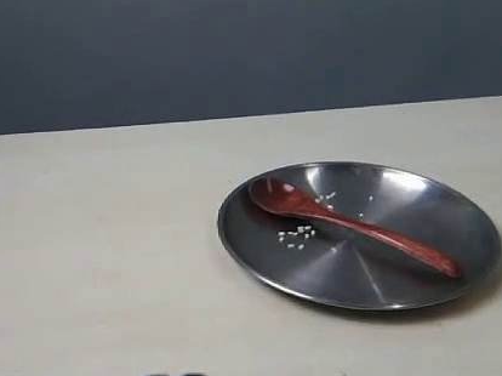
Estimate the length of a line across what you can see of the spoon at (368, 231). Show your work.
True span ~ 17.4 cm
Edge pixels: (248, 186), (459, 266)
Span in the image = sqrt((459 - 248)**2 + (266 - 186)**2) = 226 px
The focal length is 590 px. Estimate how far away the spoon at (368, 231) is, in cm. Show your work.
Depth = focal length * true span / span in the image = 590 * 17.4 / 226 = 45.4 cm
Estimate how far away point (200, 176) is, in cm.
56.9
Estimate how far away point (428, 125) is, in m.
0.641
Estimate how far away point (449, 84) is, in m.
1.004
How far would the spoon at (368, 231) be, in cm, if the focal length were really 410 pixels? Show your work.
Depth = focal length * true span / span in the image = 410 * 17.4 / 226 = 31.6 cm
